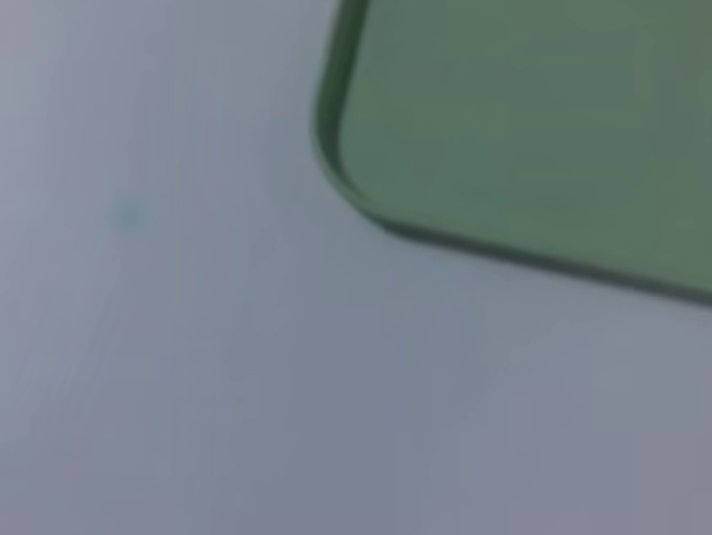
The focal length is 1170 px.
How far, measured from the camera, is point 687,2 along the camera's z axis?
0.40 meters

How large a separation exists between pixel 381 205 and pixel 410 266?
22mm

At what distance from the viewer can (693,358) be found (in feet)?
1.26

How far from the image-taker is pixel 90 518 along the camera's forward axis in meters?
0.37

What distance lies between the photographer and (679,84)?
399mm

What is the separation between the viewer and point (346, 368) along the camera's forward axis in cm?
38.3

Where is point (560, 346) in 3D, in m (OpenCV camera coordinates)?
(0.065, 0.025, 0.385)

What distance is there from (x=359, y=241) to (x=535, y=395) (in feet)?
0.25

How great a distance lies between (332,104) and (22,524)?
171mm

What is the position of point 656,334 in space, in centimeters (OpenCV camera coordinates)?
(9.5, 2.2, 38.7)

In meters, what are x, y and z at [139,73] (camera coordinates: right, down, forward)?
(-0.074, -0.066, 0.398)

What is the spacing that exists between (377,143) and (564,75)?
0.215 feet

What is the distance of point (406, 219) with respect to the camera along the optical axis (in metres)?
0.39

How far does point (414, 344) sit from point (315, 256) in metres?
0.04

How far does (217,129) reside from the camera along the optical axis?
395 millimetres

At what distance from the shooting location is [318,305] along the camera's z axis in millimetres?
386

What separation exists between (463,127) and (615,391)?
9.8cm

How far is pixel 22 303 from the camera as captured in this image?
0.38 m
